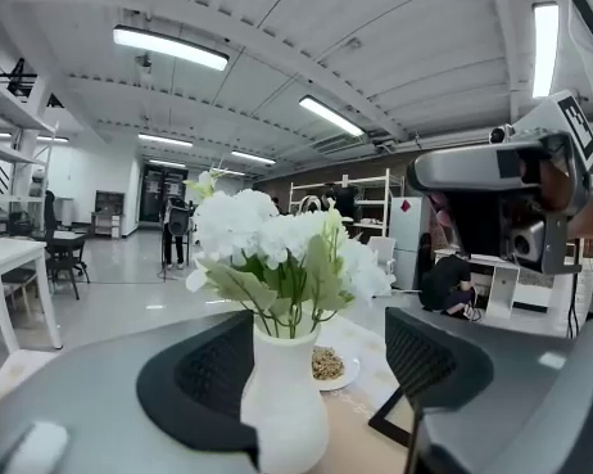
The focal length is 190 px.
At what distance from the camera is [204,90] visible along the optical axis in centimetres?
259.4

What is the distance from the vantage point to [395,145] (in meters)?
3.191

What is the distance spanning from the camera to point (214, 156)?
526.0 cm

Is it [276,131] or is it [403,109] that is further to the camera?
[276,131]

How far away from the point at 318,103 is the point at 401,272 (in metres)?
2.913

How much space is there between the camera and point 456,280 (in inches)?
66.17

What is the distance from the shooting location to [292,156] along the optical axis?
502.2cm

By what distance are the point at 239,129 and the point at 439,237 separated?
15.506ft

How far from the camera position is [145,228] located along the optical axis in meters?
6.248

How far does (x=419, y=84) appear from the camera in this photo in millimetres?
1780

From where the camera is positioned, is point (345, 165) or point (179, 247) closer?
point (179, 247)

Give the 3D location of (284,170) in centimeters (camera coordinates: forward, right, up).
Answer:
(573.2, -40.2, 202.6)

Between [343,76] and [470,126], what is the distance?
2464 millimetres

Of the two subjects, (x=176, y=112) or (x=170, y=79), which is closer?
(x=170, y=79)

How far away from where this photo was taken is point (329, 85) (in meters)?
2.017

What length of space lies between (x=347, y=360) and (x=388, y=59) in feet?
8.912

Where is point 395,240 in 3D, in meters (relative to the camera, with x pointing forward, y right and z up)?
(3.018, 1.672, -0.086)

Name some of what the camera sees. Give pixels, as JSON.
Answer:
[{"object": "white vase", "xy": [286, 398]}]
